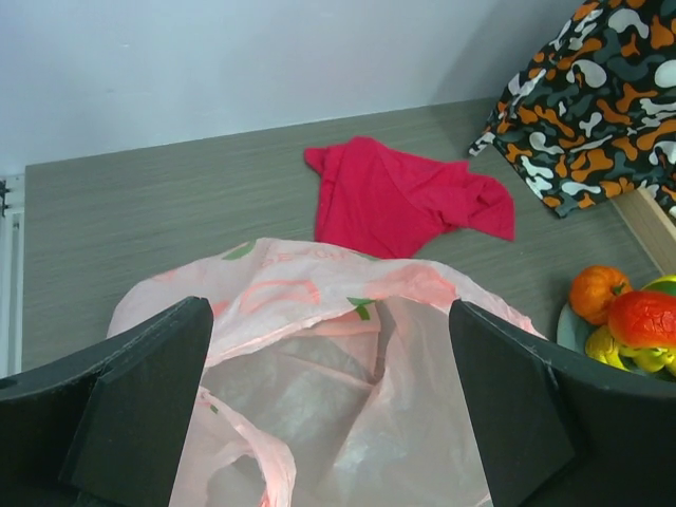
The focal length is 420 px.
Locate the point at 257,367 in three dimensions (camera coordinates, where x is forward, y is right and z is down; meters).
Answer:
(0.505, -0.100, 0.136)

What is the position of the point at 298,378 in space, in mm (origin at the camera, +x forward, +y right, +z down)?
(502, -49, 149)

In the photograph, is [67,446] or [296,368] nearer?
[67,446]

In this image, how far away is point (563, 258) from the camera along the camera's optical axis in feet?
2.100

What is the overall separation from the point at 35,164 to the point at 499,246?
71.4 cm

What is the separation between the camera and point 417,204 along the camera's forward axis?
0.614m

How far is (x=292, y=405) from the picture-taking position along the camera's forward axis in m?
0.487

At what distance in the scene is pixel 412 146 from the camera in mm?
717

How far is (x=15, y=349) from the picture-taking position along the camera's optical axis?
48.5cm

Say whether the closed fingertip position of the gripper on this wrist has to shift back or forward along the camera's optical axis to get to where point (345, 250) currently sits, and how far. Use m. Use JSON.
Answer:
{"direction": "forward", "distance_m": 0.278}

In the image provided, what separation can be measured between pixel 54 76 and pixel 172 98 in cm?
14.3

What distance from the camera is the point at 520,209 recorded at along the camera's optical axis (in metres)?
0.677

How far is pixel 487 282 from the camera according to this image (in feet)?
1.978

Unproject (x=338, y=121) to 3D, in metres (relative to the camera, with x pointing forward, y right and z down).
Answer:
(0.725, -0.001, -0.234)

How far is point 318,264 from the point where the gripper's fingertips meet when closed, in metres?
0.235

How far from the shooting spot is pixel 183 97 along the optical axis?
1.977ft

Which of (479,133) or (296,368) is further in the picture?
(479,133)

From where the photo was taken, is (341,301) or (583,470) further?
(341,301)

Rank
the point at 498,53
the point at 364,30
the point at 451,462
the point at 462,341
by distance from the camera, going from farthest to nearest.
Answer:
1. the point at 498,53
2. the point at 364,30
3. the point at 451,462
4. the point at 462,341

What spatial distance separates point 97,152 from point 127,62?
167 millimetres

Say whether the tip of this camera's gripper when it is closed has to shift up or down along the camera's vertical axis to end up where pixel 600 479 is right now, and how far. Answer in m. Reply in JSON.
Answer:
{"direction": "down", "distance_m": 0.019}

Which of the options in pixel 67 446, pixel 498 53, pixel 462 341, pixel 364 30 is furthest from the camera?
pixel 498 53

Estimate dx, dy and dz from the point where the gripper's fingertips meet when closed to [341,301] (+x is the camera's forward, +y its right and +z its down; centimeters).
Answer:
(20.1, 0.6, 2.0)

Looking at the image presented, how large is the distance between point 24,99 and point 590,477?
0.695 metres

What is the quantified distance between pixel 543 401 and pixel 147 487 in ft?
0.305

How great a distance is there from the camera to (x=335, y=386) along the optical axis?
0.502 metres

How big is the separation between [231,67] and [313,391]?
1.496 ft
